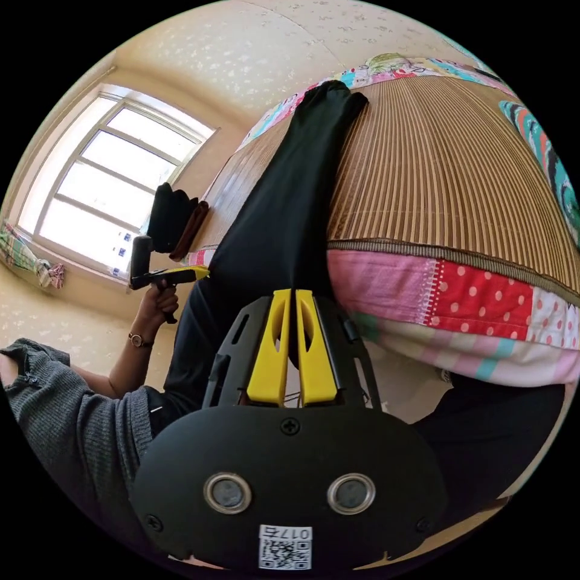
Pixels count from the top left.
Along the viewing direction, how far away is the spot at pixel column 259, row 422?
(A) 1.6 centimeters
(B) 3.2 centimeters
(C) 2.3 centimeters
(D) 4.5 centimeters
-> (D)
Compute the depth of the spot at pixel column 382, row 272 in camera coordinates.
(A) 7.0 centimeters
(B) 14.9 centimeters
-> (B)
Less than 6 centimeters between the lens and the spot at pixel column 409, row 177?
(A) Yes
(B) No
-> (B)
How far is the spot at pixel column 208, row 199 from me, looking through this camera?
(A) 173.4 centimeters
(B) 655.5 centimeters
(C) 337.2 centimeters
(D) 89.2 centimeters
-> (D)
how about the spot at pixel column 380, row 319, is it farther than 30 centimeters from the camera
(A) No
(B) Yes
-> (A)
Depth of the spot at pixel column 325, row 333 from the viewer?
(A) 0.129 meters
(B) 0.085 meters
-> (B)
